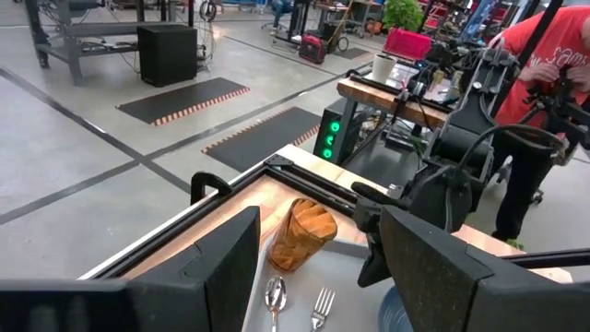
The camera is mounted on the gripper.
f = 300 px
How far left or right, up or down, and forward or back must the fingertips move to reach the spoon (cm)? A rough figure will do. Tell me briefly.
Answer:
Shift 5 cm to the left, 31 cm down and 29 cm forward.
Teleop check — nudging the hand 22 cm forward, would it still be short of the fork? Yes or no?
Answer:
Yes
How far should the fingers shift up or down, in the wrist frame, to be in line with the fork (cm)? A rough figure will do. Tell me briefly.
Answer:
Offset is 33 cm down.
